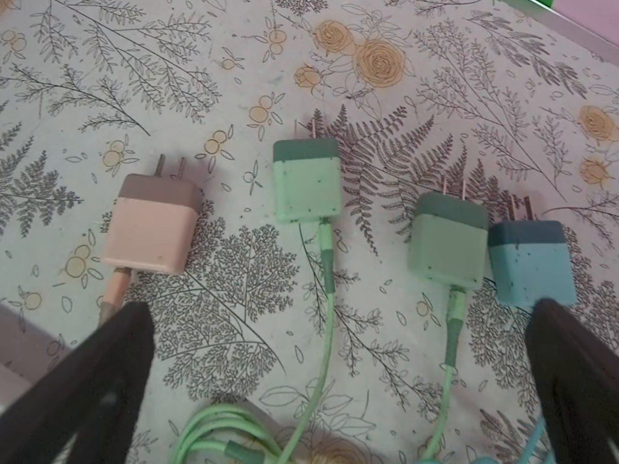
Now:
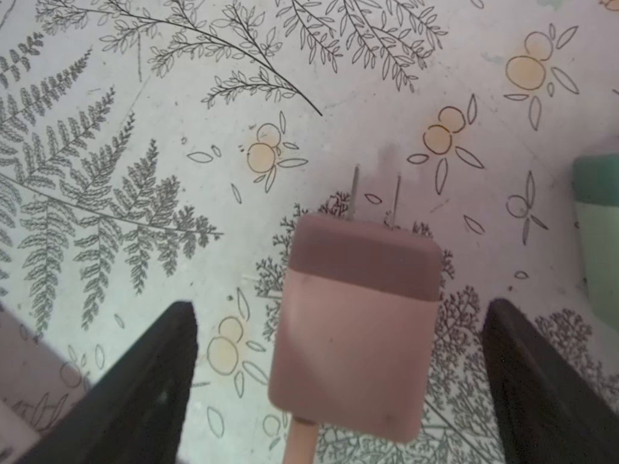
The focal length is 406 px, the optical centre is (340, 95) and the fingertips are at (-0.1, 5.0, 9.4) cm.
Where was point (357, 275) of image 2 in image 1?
[153, 197]
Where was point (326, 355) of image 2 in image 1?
[133, 232]
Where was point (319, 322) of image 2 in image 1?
[131, 218]
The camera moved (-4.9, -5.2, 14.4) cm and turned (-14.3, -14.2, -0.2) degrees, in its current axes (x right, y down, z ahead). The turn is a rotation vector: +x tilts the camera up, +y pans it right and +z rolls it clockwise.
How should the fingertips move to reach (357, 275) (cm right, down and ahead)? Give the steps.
Match in image 1: (153, 197)
Lens distortion: small
With the camera's turn undone = (153, 197) rotated by (14.3, 14.2, 0.2) degrees = (268, 89)
Shift in y = 89 - 275 = -186 px
Pixels from centre = 89 - 95 = -6 px
Depth = (focal length * move down - pixels from centre * move ahead) / shift = (406 * (-5.2) - (-6) * 14.4) / (-186) = (-2111.2 - (-86.4)) / (-186) = -2024.8 / (-186) = 10.9 cm
Right of the camera: about 0.5 cm
Down from the camera: about 4.5 cm
Offset = (right, down, depth) - fingertips = (0.5, 4.5, 10.9) - (-0.1, 5.0, 9.4) = (0.6, -0.5, 1.5) cm
If I closed now, would that point be between the fingertips? no
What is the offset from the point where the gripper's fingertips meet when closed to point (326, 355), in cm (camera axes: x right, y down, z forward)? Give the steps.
Match in image 1: (133, 232)
Lens distortion: small
With the camera's turn undone = (133, 232) rotated by (14.3, 14.2, 0.2) degrees = (254, 118)
Shift in y = 118 - 355 = -237 px
Pixels from centre = 118 - 95 = 23 px
Depth = (focal length * move down - pixels from centre * move ahead) / shift = (406 * (-5.2) - 23 * 14.4) / (-237) = (-2111.2 - 331.2) / (-237) = -2442.4 / (-237) = 10.3 cm
Right of the camera: about -0.3 cm
Down from the camera: about 6.2 cm
Offset = (right, down, depth) - fingertips = (-0.3, 6.2, 10.3) - (-0.1, 5.0, 9.4) = (-0.2, 1.2, 0.9) cm
If I closed now, would that point be between the fingertips? maybe
